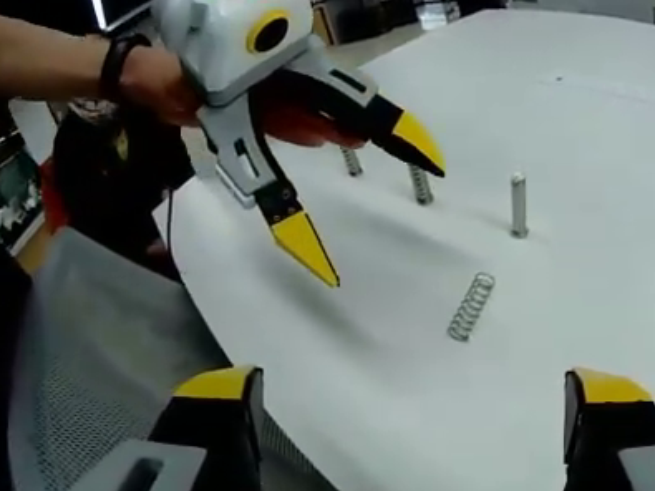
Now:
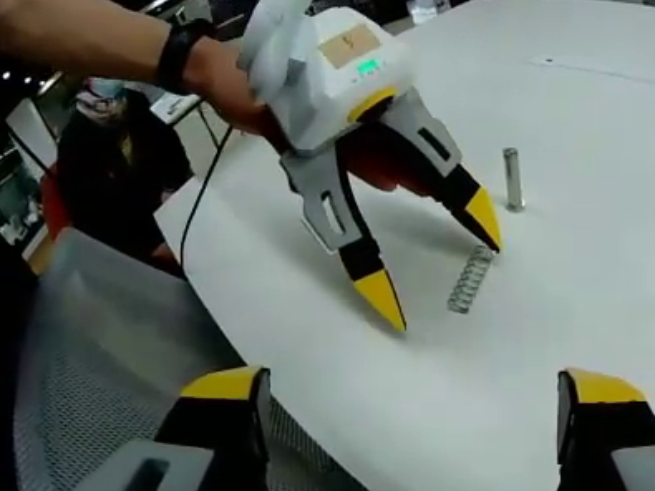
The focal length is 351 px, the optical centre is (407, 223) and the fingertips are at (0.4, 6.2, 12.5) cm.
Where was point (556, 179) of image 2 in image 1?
[561, 206]
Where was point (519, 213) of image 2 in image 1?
[523, 239]
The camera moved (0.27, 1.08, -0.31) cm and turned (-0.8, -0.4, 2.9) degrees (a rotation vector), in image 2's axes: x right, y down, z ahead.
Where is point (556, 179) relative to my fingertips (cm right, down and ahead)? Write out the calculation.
In image 1: (561, 206)
Lens distortion: too large to triangulate
Depth by eye ≈ 30.7 cm
Right of the camera ≈ 14.0 cm
Down from the camera ≈ -4.0 cm
From the fingertips = (right, down, depth) - fingertips = (14.0, -4.0, 30.7) - (0.4, 6.2, 12.5) = (13.6, -10.2, 18.2) cm
Would closing now pinch that exact spot? no
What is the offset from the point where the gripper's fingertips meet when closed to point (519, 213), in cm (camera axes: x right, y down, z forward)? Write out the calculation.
In image 1: (523, 239)
Lens distortion: too large to triangulate
Depth by eye ≈ 29.2 cm
Right of the camera ≈ 9.7 cm
Down from the camera ≈ -0.9 cm
From the fingertips = (right, down, depth) - fingertips = (9.7, -0.9, 29.2) - (0.4, 6.2, 12.5) = (9.3, -7.1, 16.7) cm
Would closing now pinch that exact spot? no
